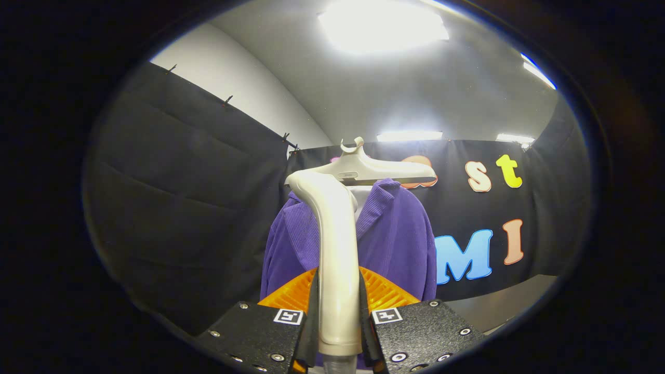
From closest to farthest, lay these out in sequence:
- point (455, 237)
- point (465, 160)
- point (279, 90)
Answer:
point (455, 237), point (465, 160), point (279, 90)

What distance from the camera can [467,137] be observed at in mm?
2423

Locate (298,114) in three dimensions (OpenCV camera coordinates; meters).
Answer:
(-0.599, -1.402, 2.320)

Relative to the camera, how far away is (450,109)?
1911 millimetres

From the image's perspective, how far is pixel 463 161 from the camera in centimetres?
82.6

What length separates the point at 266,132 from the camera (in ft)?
3.72

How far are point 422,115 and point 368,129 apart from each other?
1.09 meters

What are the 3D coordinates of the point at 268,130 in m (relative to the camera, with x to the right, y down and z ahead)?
(-0.538, -0.569, 1.167)

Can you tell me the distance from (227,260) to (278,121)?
179.9 cm

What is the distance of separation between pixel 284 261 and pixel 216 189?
2.111 ft

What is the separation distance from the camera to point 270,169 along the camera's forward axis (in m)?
1.09

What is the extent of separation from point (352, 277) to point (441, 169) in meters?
1.00

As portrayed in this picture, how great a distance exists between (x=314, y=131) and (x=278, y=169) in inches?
76.29

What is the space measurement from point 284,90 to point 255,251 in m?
2.35

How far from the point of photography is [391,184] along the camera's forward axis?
32.3cm

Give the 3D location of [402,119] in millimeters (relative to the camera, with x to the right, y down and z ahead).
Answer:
(1112, -1451, 2507)

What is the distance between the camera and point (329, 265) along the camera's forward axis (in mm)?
112

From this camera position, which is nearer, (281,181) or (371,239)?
(371,239)

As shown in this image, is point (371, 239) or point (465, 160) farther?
point (465, 160)

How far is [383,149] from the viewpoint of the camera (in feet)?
3.52

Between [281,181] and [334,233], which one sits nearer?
[334,233]

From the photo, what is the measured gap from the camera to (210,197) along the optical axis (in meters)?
0.65

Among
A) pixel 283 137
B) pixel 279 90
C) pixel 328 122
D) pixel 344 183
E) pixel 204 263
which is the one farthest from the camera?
pixel 328 122
